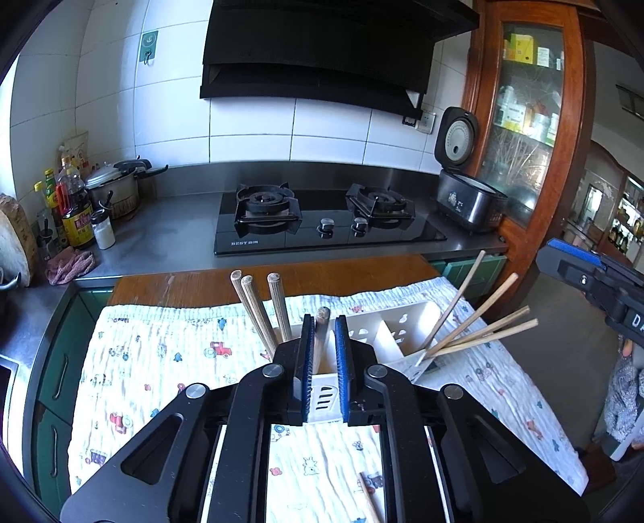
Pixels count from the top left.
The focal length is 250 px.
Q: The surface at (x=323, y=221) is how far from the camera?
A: 71.7 cm.
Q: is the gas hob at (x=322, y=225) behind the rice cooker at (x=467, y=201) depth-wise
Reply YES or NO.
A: NO.
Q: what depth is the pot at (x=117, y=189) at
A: 59.2 cm.
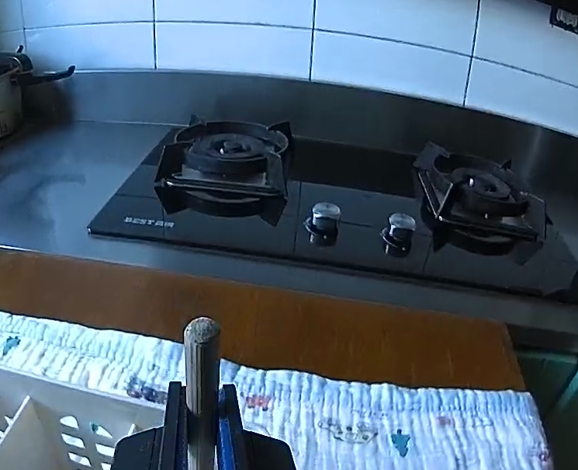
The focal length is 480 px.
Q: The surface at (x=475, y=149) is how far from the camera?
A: 95.5 cm.
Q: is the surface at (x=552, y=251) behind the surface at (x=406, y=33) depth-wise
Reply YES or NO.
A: NO.
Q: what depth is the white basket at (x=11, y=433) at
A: 20.0 cm.
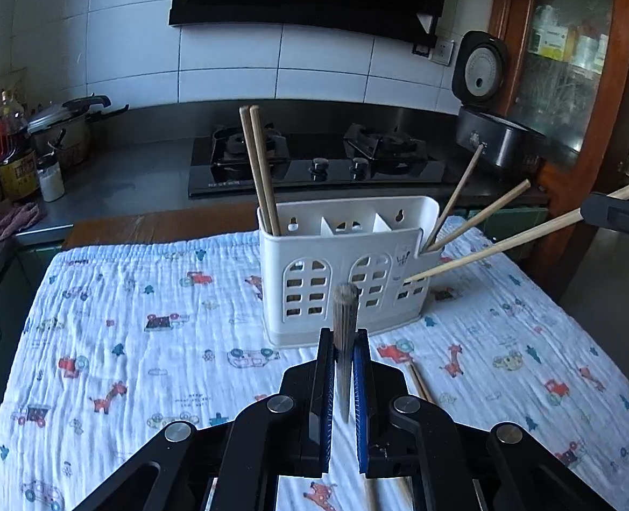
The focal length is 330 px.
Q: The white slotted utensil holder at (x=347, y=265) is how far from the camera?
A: 30.1 cm.
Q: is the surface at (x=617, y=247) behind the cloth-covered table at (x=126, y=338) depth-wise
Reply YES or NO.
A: YES.
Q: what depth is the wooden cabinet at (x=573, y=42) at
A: 72.9 cm.
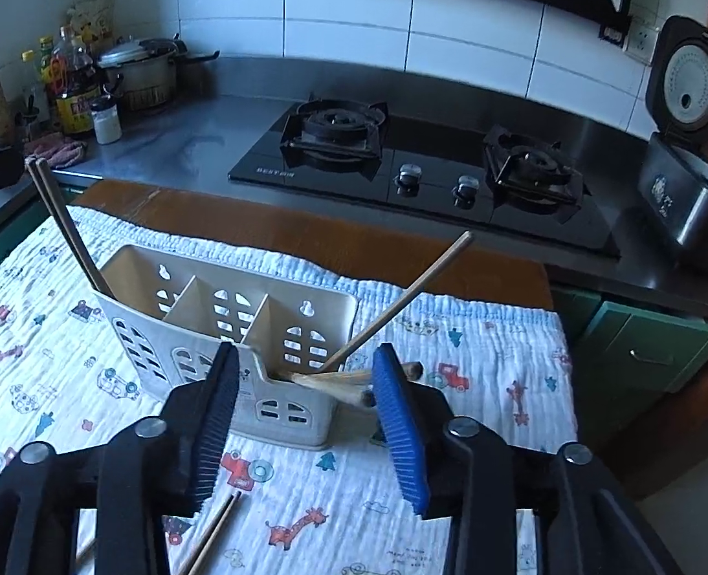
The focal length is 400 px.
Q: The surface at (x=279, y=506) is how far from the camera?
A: 28.7 cm.
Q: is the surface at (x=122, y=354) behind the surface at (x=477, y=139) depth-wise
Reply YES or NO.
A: NO.
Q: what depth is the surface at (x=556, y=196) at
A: 73.0 cm.
